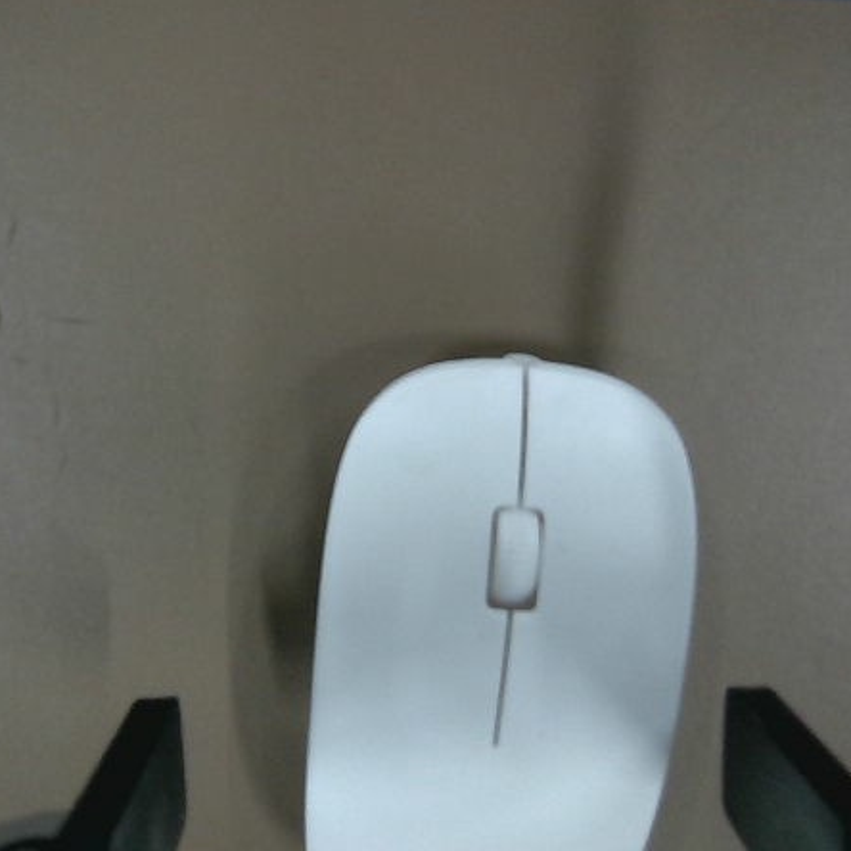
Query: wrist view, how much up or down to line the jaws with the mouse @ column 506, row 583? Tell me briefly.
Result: Just 1.1 in up.
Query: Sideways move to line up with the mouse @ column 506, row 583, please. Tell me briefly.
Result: Roughly 0.4 in right.
